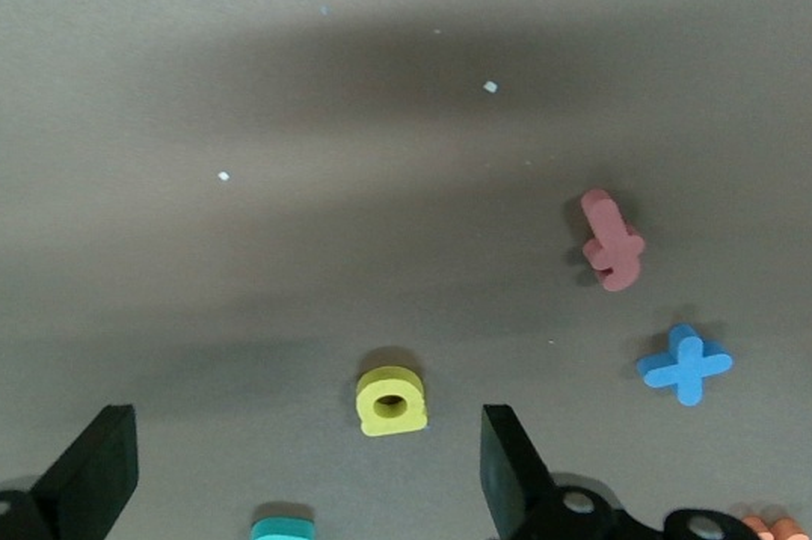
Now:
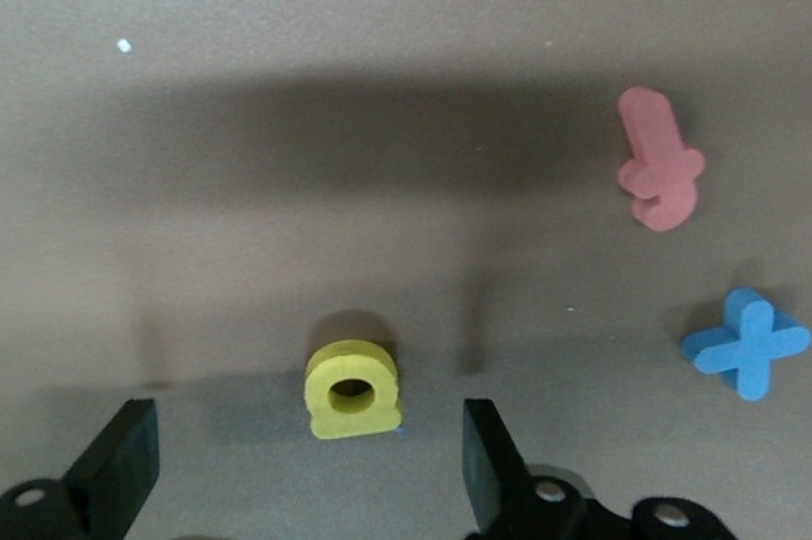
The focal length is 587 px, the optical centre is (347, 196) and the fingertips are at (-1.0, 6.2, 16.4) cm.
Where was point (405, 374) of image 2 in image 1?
[429, 389]
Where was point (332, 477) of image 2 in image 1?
[378, 460]
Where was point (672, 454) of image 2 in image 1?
[633, 443]
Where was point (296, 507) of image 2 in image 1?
[352, 481]
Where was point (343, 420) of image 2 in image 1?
[384, 423]
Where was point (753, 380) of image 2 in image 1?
[690, 392]
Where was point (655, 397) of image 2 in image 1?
[617, 403]
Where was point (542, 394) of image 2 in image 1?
[533, 400]
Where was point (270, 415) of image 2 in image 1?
[331, 417]
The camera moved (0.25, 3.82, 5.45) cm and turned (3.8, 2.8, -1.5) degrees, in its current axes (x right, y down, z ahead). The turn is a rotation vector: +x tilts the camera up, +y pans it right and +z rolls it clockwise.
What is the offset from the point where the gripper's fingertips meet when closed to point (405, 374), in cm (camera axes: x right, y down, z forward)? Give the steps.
Same point in image 1: (429, 389)
Lens distortion: small
With the camera's turn undone = (429, 389) rotated by (-3.8, -2.8, 1.5) degrees = (396, 434)
Parallax in y = 434 − 374 = 60 px
Pixels from centre = 434 − 196 = 238 px
Depth = (focal length × move down − pixels from centre × move ahead) ÷ parallax = (587 × 3.82 − 238 × 5.45) ÷ 60 = (2242.34 − 1297.1) ÷ 60 = 945.24 ÷ 60 = 15.8 cm
Right of the camera = (x − centre x) × depth ÷ focal length = (405 − 347) × 15.8 ÷ 587 = 1.6 cm
Down from the camera = (y − centre y) × depth ÷ focal length = (374 − 196) × 15.8 ÷ 587 = 4.8 cm
From the fingertips = (right, down, depth) − fingertips = (1.6, 4.8, 15.8) − (-1.0, 6.2, 16.4) = (2.6, -1.4, -0.6) cm
If I closed now, would that point be between the fingertips? maybe
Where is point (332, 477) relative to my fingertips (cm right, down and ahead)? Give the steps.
Same point in image 1: (378, 460)
Lens distortion: small
With the camera's turn undone = (378, 460) rotated by (-3.8, -2.8, 1.5) degrees = (342, 508)
Parallax in y = 508 − 477 = 31 px
Pixels from centre = 508 − 196 = 312 px
Depth = (focal length × move down − pixels from centre × move ahead) ÷ parallax = (587 × 3.82 − 312 × 5.45) ÷ 31 = (2242.34 − 1700.4) ÷ 31 = 541.94 ÷ 31 = 17.5 cm
Right of the camera = (x − centre x) × depth ÷ focal length = (332 − 347) × 17.5 ÷ 587 = -0.4 cm
Down from the camera = (y − centre y) × depth ÷ focal length = (477 − 196) × 17.5 ÷ 587 = 8.4 cm
From the fingertips = (right, down, depth) − fingertips = (-0.4, 8.4, 17.5) − (-1.0, 6.2, 16.4) = (0.6, 2.2, 1.1) cm
If I closed now, would that point be between the fingertips? no
